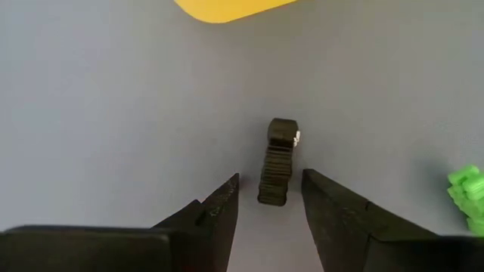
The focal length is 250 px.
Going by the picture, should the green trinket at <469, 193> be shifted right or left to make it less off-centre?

left

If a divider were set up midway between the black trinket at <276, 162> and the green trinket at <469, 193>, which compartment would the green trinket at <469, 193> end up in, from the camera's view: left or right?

right

